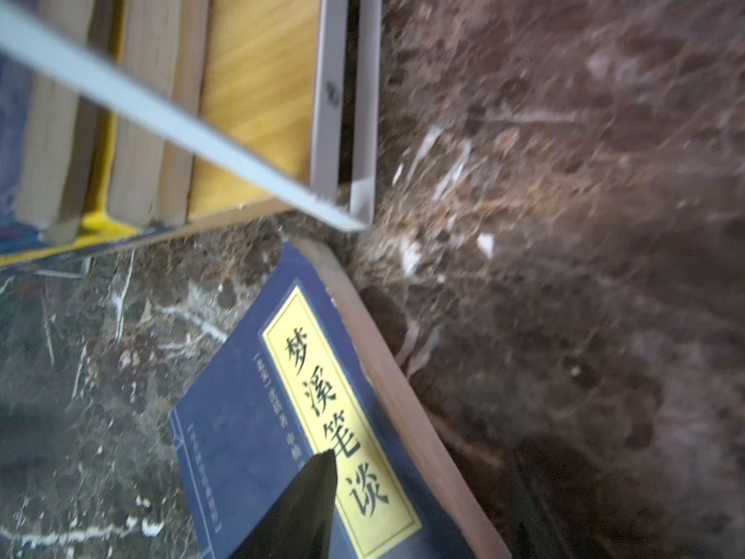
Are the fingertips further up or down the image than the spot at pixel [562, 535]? Up.
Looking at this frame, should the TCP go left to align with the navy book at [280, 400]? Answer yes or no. Yes.
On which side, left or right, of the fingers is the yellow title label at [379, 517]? Left.
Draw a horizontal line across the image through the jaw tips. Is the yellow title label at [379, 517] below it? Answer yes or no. Yes.
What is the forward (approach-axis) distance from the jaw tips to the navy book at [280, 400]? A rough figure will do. 0.03 meters.
